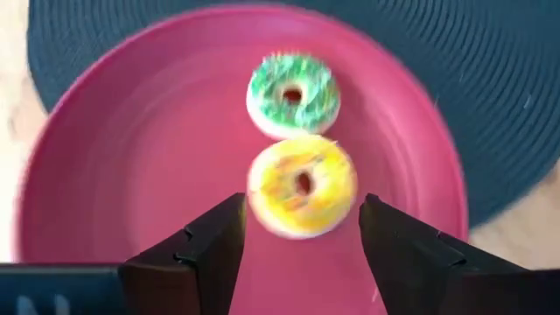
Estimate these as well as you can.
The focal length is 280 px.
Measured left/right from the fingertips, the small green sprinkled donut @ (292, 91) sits 0.5 centimeters to the left.
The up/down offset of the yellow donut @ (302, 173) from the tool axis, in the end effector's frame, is 0.7 centimeters up.
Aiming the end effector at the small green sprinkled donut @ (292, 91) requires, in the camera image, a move up.
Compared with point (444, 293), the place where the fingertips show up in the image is higher.
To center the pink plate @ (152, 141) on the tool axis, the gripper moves 7.5 centimeters to the left and 1.6 centimeters up.
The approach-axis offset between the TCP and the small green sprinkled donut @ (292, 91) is 4.6 centimeters.
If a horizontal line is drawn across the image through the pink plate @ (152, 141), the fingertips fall below it.
